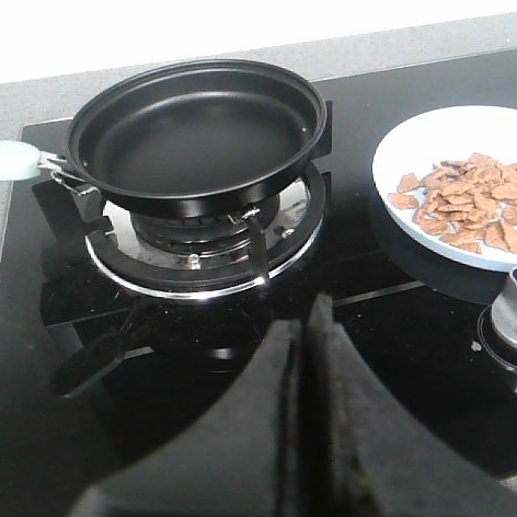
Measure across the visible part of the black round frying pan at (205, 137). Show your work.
Actual span ≈ 16.2 cm
Edges: (66, 152), (328, 125)
Span in pixels = sqrt((328 - 66)^2 + (152 - 125)^2) = 263 px
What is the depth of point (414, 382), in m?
0.30
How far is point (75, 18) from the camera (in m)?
0.55
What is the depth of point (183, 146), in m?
0.37
